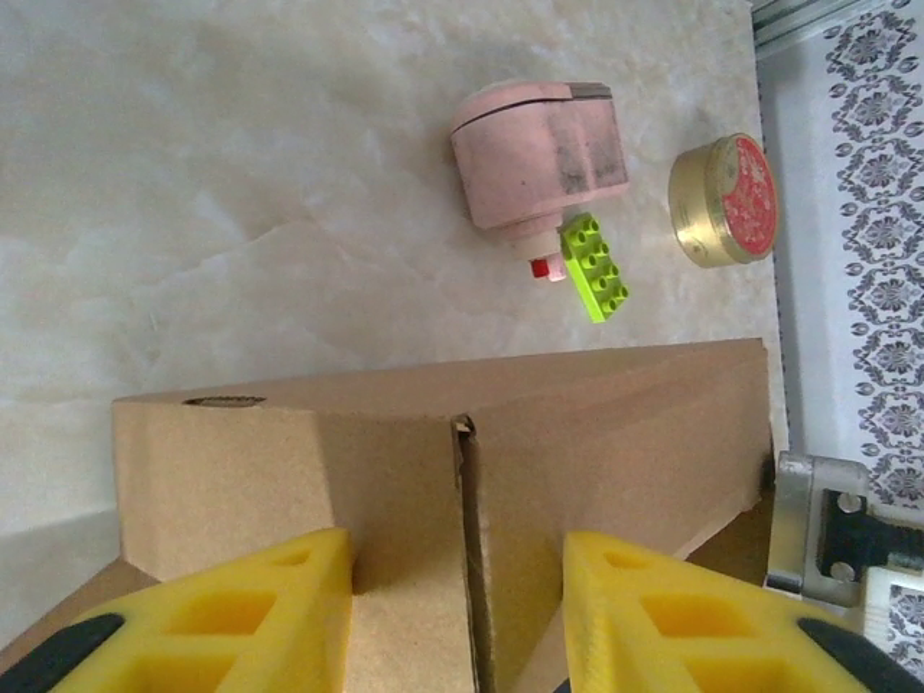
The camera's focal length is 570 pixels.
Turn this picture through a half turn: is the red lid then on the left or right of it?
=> Left
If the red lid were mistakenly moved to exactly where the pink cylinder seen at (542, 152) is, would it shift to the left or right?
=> Left
